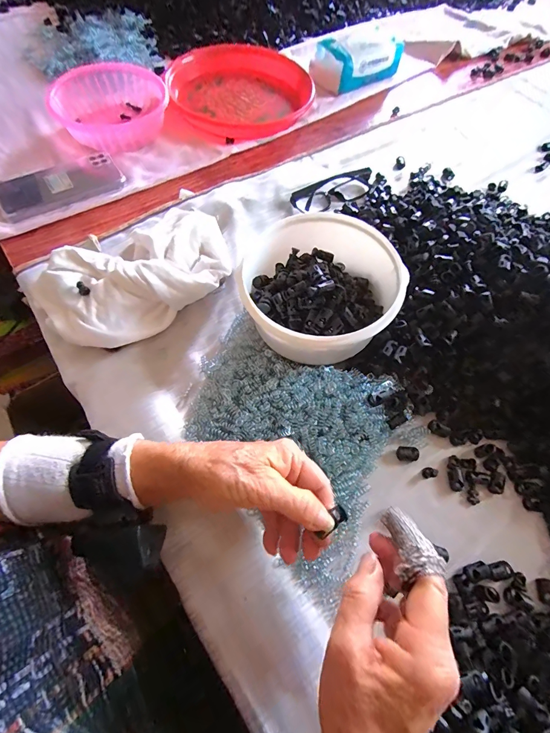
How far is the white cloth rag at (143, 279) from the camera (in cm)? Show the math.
Edge pixels: (39, 307), (226, 244)
Actual span ≈ 23.1 cm
Apparent span = √((226 - 39)² + (307 - 244)²) = 197 px
Focal length ≈ 340 px
Distance from the camera = focal length × actual span / apparent span = 340 × 23.1 / 197 = 39.9 cm
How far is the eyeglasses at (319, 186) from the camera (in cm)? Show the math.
Edge pixels: (290, 204), (371, 173)
Actual span ≈ 12.7 cm
Apparent span = √((371 - 290)² + (204 - 173)²) = 87 px
Distance from the camera = focal length × actual span / apparent span = 340 × 12.7 / 87 = 49.6 cm
